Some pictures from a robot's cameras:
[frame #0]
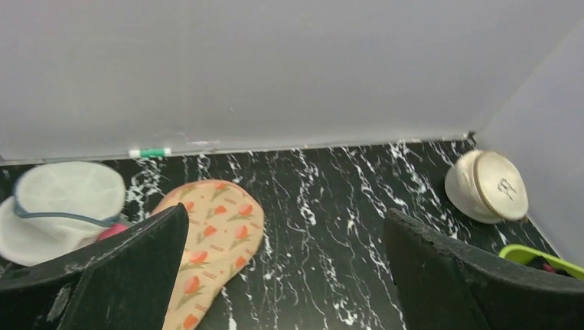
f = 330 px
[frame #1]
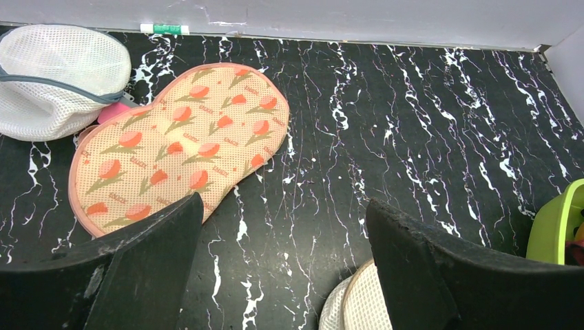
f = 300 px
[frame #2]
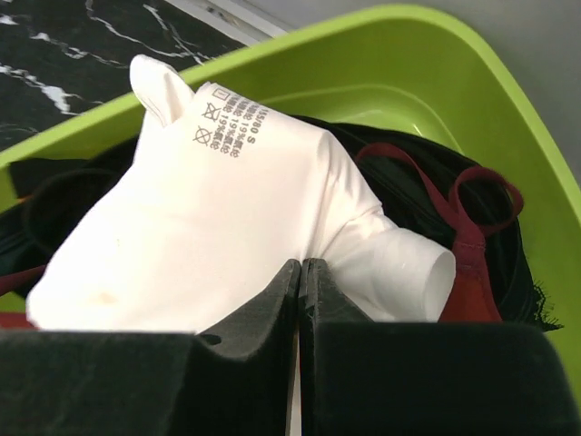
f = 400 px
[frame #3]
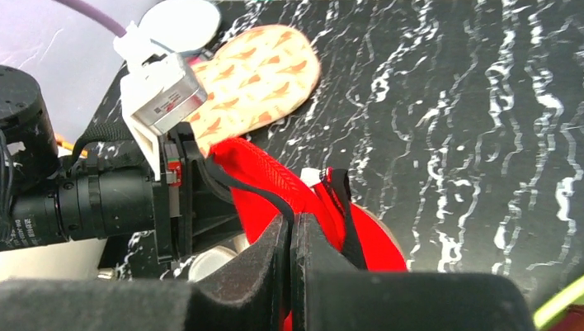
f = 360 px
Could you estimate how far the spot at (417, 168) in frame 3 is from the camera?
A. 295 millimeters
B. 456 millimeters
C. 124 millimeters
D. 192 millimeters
B

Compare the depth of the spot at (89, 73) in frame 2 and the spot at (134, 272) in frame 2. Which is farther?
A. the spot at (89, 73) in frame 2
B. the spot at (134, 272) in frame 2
A

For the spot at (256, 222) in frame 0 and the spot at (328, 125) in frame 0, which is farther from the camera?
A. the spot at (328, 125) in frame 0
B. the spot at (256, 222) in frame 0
A

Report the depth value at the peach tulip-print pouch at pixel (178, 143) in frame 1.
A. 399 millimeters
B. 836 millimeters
A

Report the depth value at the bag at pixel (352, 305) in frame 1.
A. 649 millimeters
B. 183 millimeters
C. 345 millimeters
C

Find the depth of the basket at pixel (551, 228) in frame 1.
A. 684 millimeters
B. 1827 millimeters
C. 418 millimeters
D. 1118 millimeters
C

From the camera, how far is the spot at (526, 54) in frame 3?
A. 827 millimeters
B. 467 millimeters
B

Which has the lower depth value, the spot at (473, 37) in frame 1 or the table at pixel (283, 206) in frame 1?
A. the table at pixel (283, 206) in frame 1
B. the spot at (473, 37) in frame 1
A

